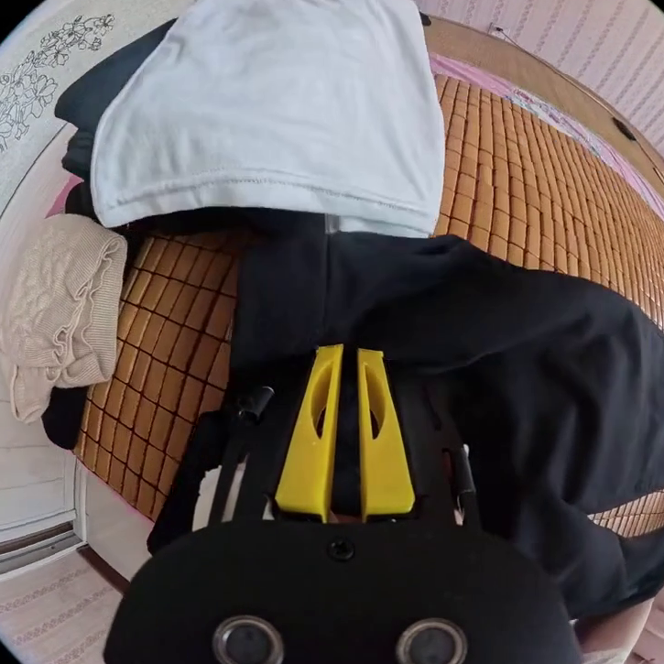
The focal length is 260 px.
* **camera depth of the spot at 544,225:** 238 mm
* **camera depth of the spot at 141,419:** 201 mm
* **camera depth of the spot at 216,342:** 213 mm
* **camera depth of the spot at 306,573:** 38 mm
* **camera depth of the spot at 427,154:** 145 mm
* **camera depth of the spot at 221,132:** 97 mm
